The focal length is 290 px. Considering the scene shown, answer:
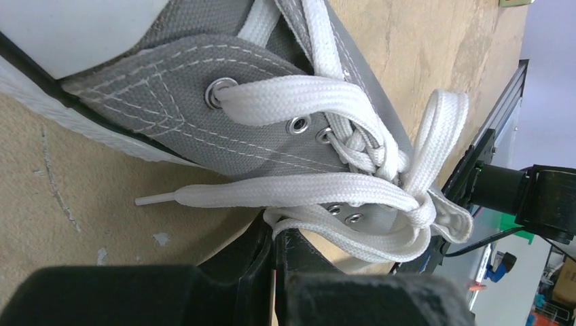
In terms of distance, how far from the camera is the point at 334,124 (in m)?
0.099

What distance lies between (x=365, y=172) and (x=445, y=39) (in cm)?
23.5

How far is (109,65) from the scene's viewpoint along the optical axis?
0.193 feet

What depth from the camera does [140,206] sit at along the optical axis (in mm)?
110

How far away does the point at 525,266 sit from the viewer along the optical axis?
235.2 centimetres

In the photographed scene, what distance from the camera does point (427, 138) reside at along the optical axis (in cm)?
9.9

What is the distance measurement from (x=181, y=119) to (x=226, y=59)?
0.018 m

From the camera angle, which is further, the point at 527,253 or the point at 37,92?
the point at 527,253

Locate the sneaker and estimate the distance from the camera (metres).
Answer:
(272, 145), 0.094 metres

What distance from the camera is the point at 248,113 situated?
7.0 cm

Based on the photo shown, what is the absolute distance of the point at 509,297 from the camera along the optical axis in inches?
87.52

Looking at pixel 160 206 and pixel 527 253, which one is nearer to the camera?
pixel 160 206

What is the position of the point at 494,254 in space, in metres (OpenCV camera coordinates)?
(0.556, 0.243, 0.795)

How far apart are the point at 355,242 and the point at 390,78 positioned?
15.5 cm

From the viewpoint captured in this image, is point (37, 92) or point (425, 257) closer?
point (37, 92)

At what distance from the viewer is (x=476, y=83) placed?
14.81 inches

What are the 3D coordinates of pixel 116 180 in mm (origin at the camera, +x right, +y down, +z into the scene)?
(-62, 5, 102)

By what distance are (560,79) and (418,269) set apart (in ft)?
1.531
